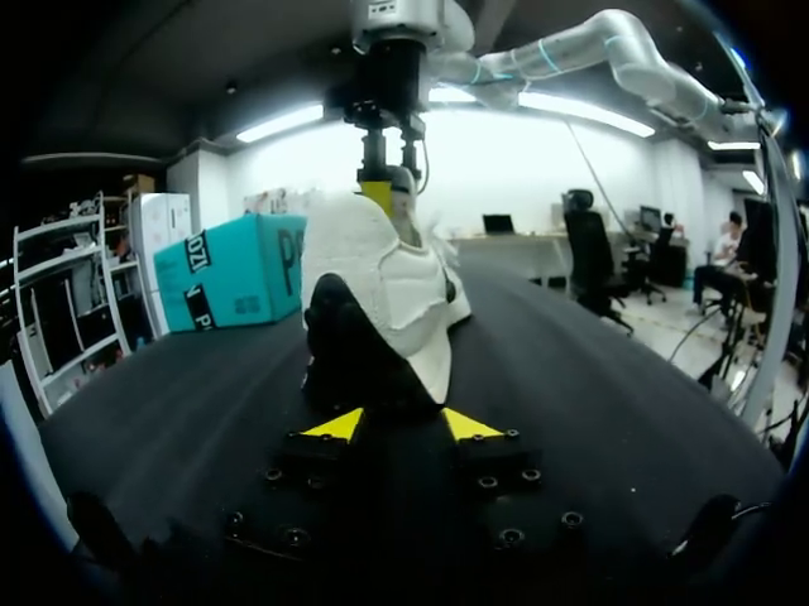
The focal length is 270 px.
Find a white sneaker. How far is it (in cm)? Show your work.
Pixel: (383, 299)
Edge pixels: (366, 382), (395, 228)
Size in pixels = √((395 - 366)² + (382 - 228)²) = 157 px
Physical size ≈ 8.0 cm
Depth = focal length · physical size / size in pixels = 270 · 8.0 / 157 = 13.8 cm
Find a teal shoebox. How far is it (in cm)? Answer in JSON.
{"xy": [234, 274], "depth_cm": 33.0}
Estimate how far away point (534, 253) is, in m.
3.106
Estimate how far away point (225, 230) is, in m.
0.309
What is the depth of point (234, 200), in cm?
303.2
